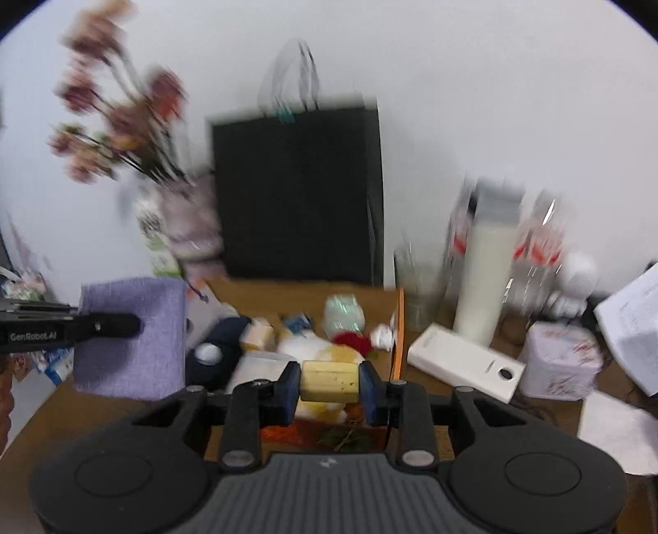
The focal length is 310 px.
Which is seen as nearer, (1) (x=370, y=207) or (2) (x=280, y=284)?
(1) (x=370, y=207)

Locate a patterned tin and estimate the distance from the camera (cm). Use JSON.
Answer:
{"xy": [561, 362], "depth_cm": 28.4}

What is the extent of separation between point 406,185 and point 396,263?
0.130 metres

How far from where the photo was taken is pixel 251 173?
40.7 cm

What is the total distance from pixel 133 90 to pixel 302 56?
1.360ft

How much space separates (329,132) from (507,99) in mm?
270

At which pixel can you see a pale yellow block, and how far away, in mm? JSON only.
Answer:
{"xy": [329, 382], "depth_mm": 122}

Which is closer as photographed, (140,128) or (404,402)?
(404,402)

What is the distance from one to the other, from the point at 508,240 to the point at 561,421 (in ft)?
0.777

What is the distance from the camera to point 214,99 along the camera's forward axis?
0.442 m

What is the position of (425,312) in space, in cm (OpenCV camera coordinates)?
(13.9, 2.5, 43.5)

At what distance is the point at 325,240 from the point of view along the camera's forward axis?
42.5 centimetres

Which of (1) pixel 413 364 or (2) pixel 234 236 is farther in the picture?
(2) pixel 234 236

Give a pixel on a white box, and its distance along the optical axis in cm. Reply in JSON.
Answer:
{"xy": [465, 362], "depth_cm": 35.2}

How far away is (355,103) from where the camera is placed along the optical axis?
1.004ft

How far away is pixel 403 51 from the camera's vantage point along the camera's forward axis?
328mm

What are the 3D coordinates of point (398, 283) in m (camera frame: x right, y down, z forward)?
(0.099, -0.019, 0.442)

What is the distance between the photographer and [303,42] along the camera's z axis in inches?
13.93

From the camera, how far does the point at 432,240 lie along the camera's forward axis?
48.7 cm

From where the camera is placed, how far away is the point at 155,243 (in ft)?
1.810
